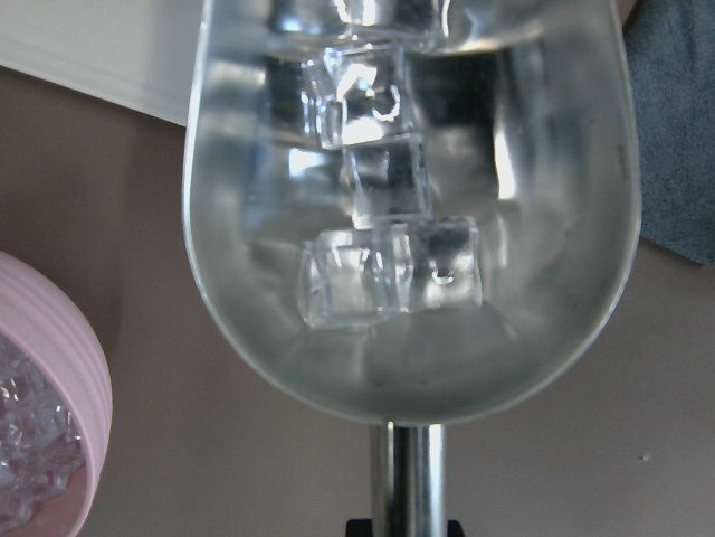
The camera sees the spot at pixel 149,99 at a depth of 26.9 cm.
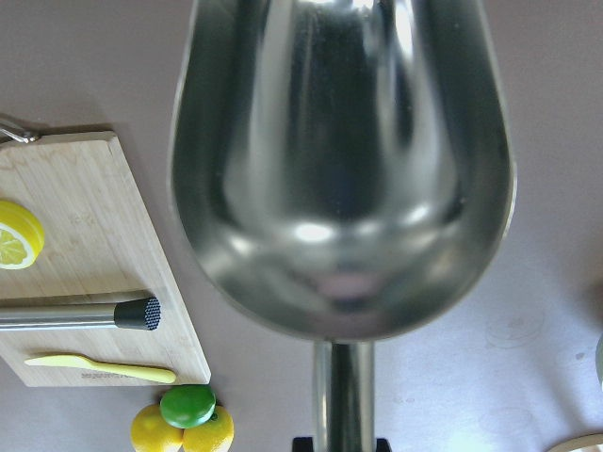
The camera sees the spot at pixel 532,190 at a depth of 35.8 cm.
